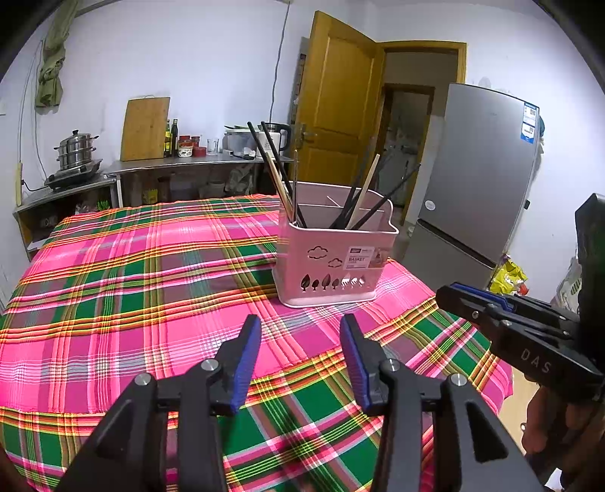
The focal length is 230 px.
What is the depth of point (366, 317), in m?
0.293
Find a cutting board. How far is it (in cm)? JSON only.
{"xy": [143, 134], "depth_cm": 109.6}
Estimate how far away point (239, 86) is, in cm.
131.8
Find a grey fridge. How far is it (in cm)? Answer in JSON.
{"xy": [475, 198], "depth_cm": 79.0}
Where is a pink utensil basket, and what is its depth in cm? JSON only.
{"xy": [322, 265], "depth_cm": 27.8}
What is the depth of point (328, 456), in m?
0.137
